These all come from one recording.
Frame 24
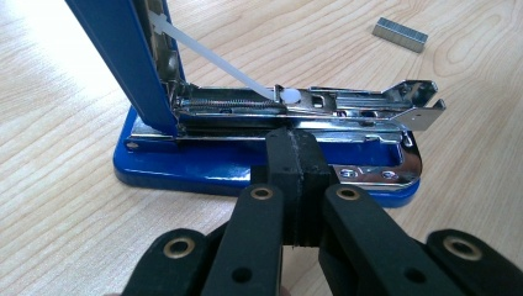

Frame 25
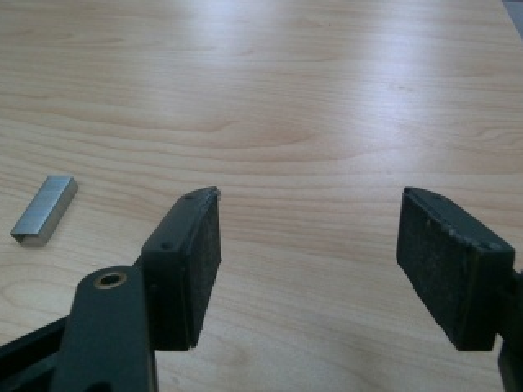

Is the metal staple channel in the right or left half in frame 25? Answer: left
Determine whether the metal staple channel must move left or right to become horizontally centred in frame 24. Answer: left
